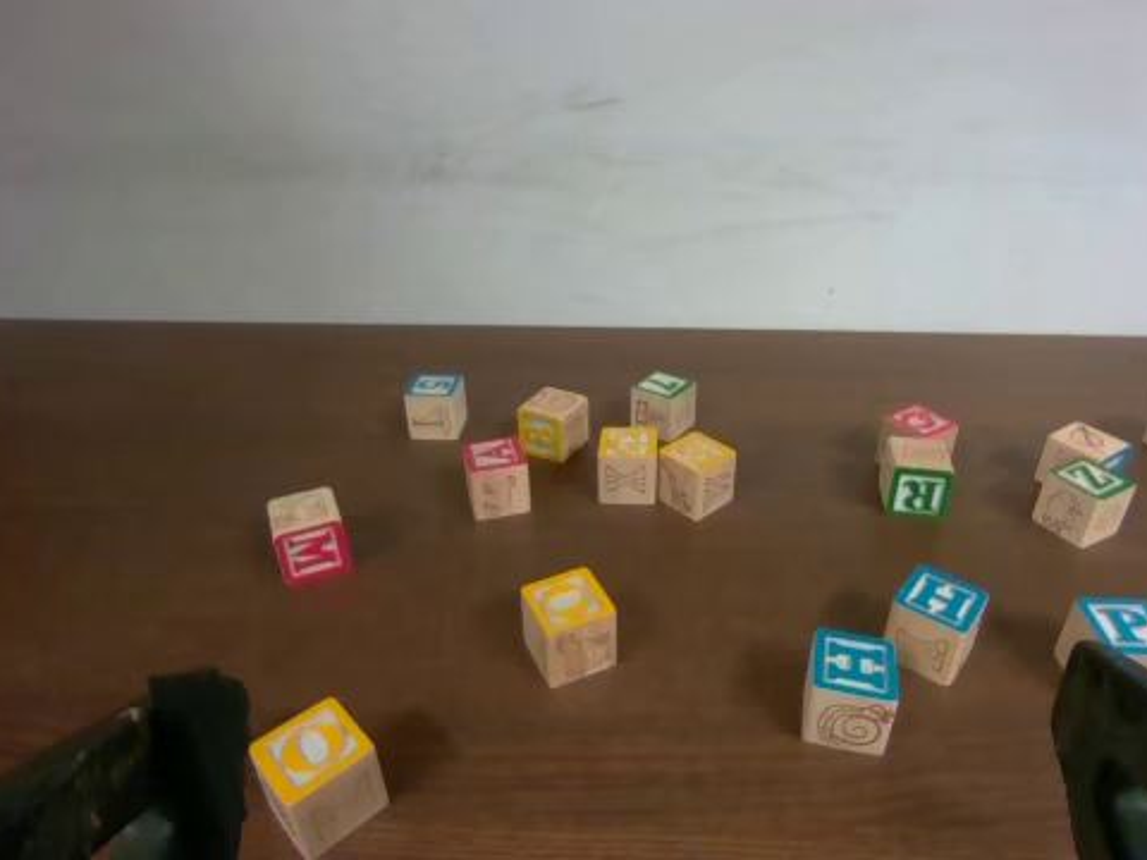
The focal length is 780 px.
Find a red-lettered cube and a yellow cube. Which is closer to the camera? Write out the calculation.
Red-lettered cube: at (309, 538), depth ≈ 35.4 cm
Yellow cube: at (698, 462), depth ≈ 39.8 cm
Depths: 35.4 < 39.8
Answer: red-lettered cube
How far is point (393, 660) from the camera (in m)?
0.322
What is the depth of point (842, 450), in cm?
46.8
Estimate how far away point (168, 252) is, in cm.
60.3
